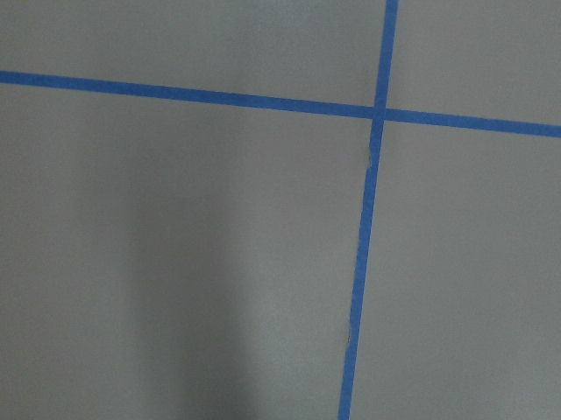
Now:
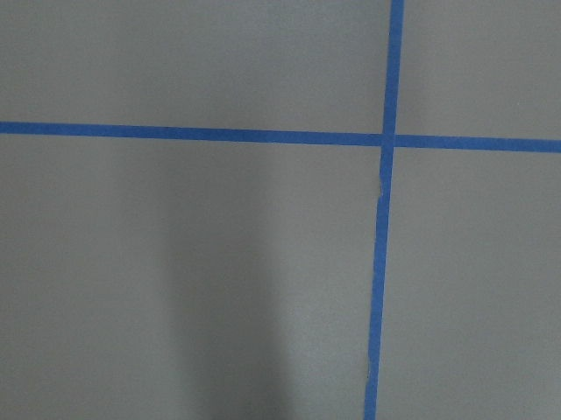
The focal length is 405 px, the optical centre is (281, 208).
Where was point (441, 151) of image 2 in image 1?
[429, 127]
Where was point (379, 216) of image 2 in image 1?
[366, 188]
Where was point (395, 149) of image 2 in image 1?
[385, 122]
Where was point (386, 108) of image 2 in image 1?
[378, 81]
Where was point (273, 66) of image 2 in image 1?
[270, 32]
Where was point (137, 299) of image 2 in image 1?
[117, 262]
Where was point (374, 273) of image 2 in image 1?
[359, 244]
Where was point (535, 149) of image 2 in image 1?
[516, 130]
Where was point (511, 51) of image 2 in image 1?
[499, 35]
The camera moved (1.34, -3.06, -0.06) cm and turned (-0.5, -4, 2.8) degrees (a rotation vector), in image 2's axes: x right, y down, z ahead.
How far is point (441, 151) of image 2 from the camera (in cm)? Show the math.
Match in image 1: (429, 127)
Lens distortion: small
Corrected for the turn = (429, 127) rotated by (0.5, 4, -2.8) degrees = (458, 113)
Shift in y = 113 − 151 = -38 px
Pixels from centre = 113 − 208 = -95 px
Depth = (focal length × move down − pixels from centre × move ahead) / shift = (405 × (-3.06) − (-95) × (-0.06)) / (-38) = (-1239.3 − 5.7) / (-38) = -1245 / (-38) = 32.8 cm
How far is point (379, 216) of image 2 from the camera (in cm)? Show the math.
Match in image 1: (366, 188)
Lens distortion: small
Corrected for the turn = (366, 188) rotated by (0.5, 4, -2.8) degrees = (395, 179)
Shift in y = 179 − 216 = -37 px
Pixels from centre = 179 − 208 = -29 px
Depth = (focal length × move down − pixels from centre × move ahead) / shift = (405 × (-3.06) − (-29) × (-0.06)) / (-37) = (-1239.3 − 1.74) / (-37) = -1241.04 / (-37) = 33.5 cm
